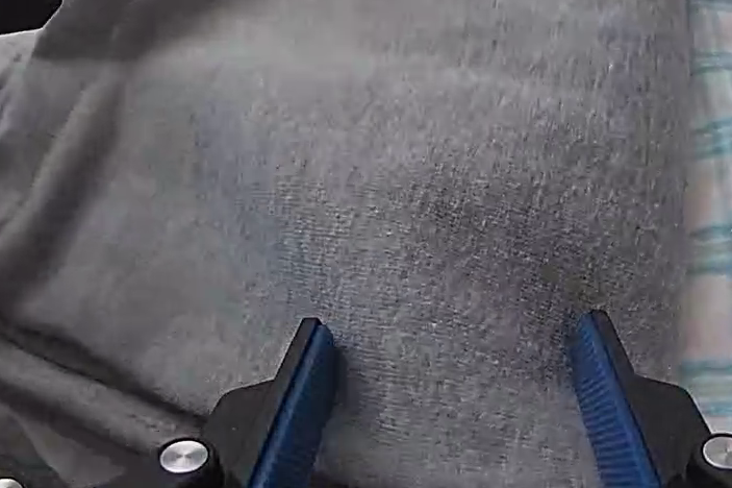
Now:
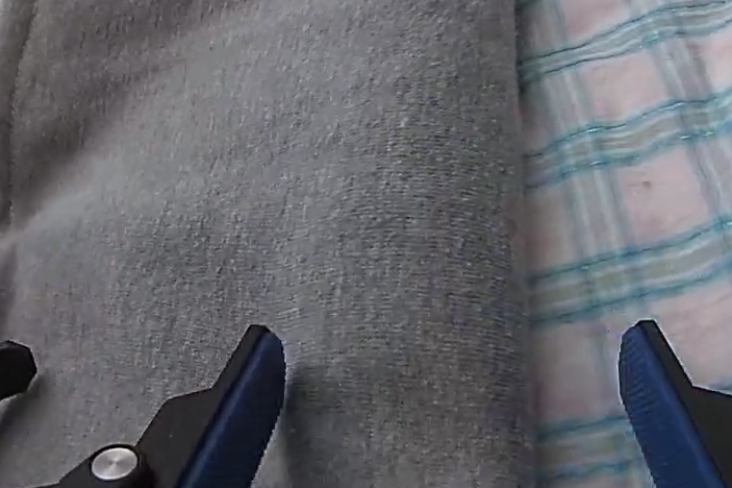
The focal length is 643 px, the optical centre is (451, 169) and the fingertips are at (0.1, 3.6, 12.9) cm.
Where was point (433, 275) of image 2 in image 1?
[627, 207]
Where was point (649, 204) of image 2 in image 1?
out of view
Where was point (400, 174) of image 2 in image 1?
[606, 110]
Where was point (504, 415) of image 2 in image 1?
[654, 347]
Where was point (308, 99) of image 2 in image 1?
[507, 21]
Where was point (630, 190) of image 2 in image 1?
out of view
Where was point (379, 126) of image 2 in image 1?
[586, 64]
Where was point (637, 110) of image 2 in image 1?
out of view
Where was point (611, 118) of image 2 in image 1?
out of view
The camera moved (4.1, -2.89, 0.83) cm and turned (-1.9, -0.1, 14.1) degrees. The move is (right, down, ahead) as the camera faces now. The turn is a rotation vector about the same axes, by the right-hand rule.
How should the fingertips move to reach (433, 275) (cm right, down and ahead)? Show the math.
Same point in image 1: (627, 207)
Lens distortion: small
With the camera's turn undone = (627, 207) rotated by (1.9, 0.1, -14.1) degrees = (629, 142)
Disparity in x = 629 − 433 = 196 px
Pixels from centre = 629 − 451 = 178 px
Depth = (focal length × move right − pixels from centre × move ahead) / disparity = (643 × 4.1 − 178 × 0.83) / 196 = (2636.3 − 147.74) / 196 = 2488.56 / 196 = 12.7 cm
Right of the camera = (x − centre x) × depth / focal length = (433 − 451) × 12.7 / 643 = -0.4 cm
Down from the camera = (y − centre y) × depth / focal length = (275 − 169) × 12.7 / 643 = 2.1 cm
From the fingertips = (right, down, depth) − fingertips = (-0.4, 2.1, 12.7) − (0.1, 3.6, 12.9) = (-0.5, -1.5, -0.2) cm
Is that point where the fingertips would close? maybe
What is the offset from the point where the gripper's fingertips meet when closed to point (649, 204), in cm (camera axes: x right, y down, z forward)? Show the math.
Same point in image 1: out of view, so can't triangulate
Depth by eye ≈ 14.2 cm
Right of the camera = (x − centre x) × depth / focal length = (649 − 451) × 14.2 / 643 = 4.4 cm
Down from the camera = (y − centre y) × depth / focal length = (204 − 169) × 14.2 / 643 = 0.8 cm
From the fingertips = (right, down, depth) − fingertips = (4.4, 0.8, 14.2) − (0.1, 3.6, 12.9) = (4.3, -2.8, 1.3) cm
Is that point where the fingertips would close? no
